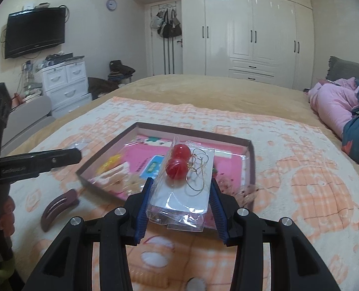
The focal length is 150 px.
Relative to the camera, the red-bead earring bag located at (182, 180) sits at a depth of 11 cm.
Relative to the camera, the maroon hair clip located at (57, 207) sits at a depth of 18 cm.
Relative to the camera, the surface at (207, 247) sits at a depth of 17 cm.
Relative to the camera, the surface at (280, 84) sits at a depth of 206 cm.
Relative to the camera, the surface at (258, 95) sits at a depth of 85 cm.
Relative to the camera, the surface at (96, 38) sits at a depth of 157 cm.
